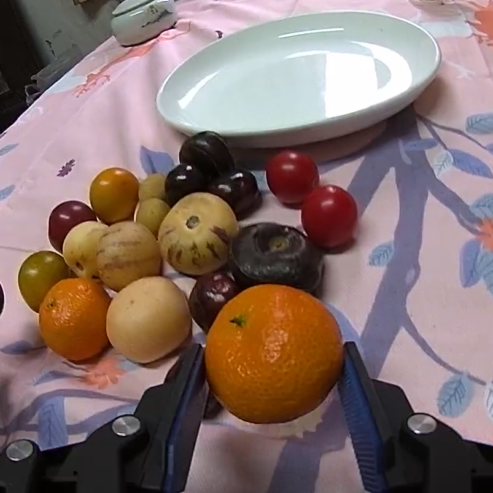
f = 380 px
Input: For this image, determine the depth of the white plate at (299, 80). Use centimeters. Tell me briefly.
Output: Relative to the camera, the white plate at (299, 80) sits at a depth of 32.3 cm.
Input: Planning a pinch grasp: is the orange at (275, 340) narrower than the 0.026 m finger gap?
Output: no
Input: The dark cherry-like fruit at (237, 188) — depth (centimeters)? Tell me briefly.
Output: The dark cherry-like fruit at (237, 188) appears at a camera distance of 22.3 cm.
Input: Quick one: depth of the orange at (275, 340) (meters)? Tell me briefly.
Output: In camera coordinates, the orange at (275, 340) has a depth of 0.100 m.
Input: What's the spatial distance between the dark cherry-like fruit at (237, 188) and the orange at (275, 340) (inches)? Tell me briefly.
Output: Going straight from the dark cherry-like fruit at (237, 188) to the orange at (275, 340) covers 5.5 in.
